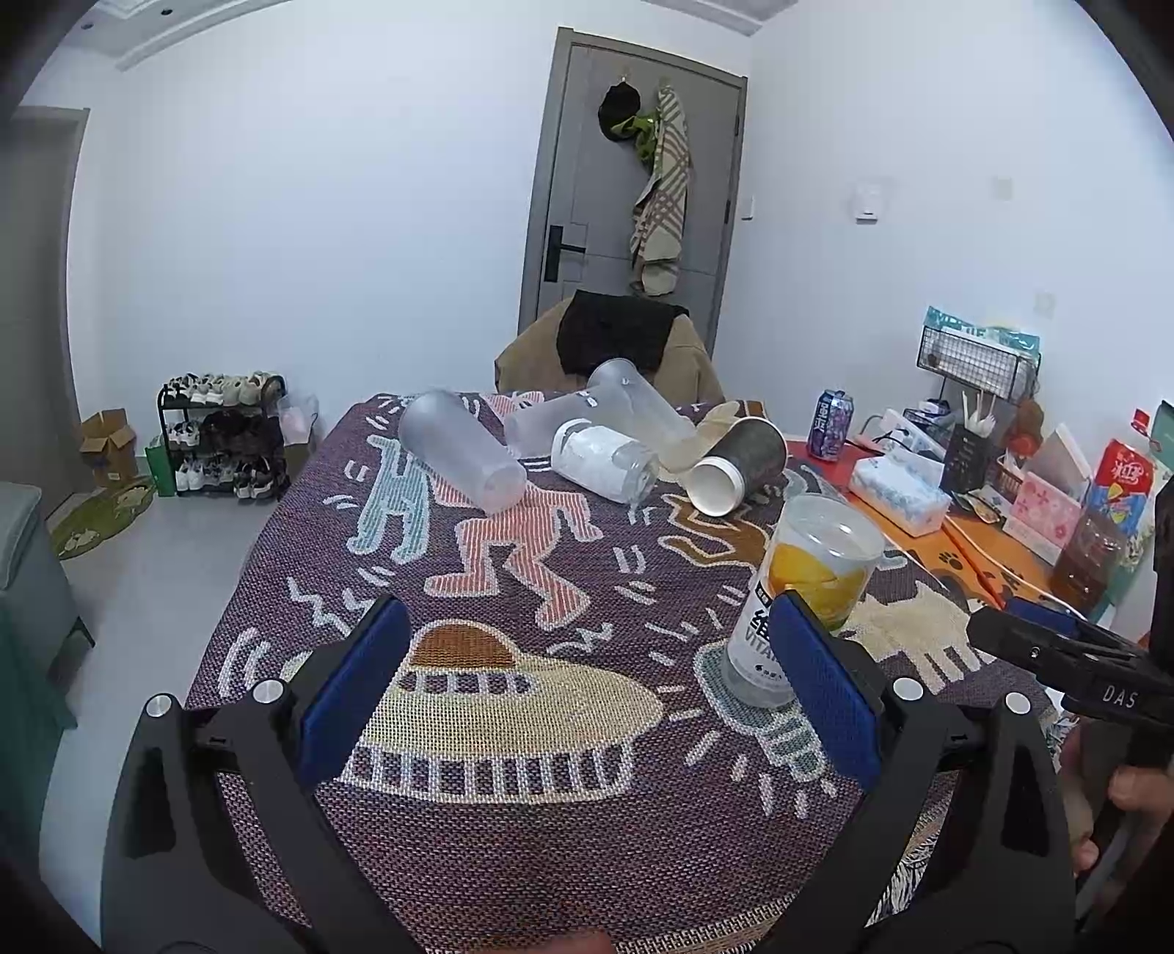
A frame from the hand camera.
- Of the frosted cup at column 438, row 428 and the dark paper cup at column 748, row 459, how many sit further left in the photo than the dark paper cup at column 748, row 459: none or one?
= one
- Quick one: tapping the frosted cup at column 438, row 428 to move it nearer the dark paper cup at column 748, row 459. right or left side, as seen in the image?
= left
